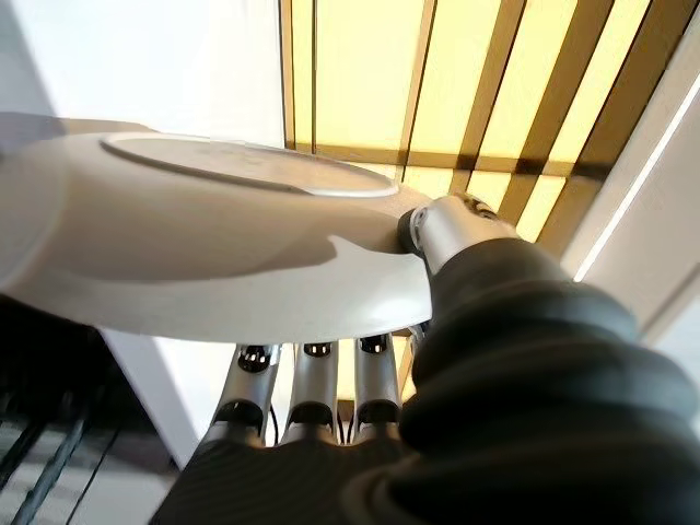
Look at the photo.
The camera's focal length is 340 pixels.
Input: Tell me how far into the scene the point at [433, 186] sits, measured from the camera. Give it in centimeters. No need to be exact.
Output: The point at [433, 186] sits about 82 cm away.
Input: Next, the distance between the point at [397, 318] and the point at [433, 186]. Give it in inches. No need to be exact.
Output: Around 30 in, point to point.
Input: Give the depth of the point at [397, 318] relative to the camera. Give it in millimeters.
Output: Roughly 110 mm from the viewpoint.
